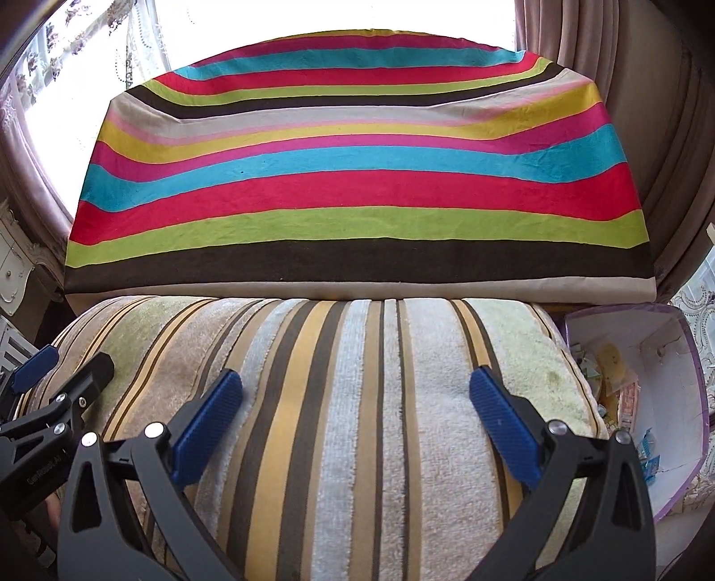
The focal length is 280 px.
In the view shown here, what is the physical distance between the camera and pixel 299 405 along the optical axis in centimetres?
10.1

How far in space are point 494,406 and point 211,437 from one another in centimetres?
10.1

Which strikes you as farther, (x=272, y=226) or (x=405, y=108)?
(x=405, y=108)

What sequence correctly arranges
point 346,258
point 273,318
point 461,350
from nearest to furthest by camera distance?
point 461,350 < point 273,318 < point 346,258

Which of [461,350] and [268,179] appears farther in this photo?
[268,179]

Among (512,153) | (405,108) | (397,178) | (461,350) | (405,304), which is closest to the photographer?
(461,350)

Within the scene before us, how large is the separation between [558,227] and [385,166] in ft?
0.69

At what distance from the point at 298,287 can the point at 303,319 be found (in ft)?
0.18

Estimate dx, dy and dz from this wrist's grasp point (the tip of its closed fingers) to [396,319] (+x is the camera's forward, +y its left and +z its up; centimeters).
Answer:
(2.0, -2.1, 2.2)

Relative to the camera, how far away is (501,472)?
7.3cm

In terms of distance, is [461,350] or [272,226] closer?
[461,350]

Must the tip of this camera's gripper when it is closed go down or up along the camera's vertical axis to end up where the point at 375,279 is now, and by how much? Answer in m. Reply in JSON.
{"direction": "up", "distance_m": 0.048}

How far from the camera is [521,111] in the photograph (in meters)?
0.30

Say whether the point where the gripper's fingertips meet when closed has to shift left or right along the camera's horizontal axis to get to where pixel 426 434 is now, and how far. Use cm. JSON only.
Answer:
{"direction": "right", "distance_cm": 2.5}

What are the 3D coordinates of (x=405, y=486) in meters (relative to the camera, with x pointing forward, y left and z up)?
(0.074, -0.016, -0.064)

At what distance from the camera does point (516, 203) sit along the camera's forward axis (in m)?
0.25

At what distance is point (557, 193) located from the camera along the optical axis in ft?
0.87

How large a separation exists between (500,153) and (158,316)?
1.422ft

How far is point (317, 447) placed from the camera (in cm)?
8.6

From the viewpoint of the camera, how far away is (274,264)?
218 mm

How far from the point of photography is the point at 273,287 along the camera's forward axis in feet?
0.67

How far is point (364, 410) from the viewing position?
0.325 ft

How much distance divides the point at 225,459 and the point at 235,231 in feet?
0.71

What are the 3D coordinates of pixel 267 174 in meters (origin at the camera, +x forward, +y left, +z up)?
(0.299, 0.108, 0.146)

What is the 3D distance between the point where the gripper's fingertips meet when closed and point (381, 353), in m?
0.01

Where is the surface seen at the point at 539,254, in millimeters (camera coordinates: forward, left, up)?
(212, -170, 37)

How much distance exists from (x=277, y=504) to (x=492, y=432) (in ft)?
0.26
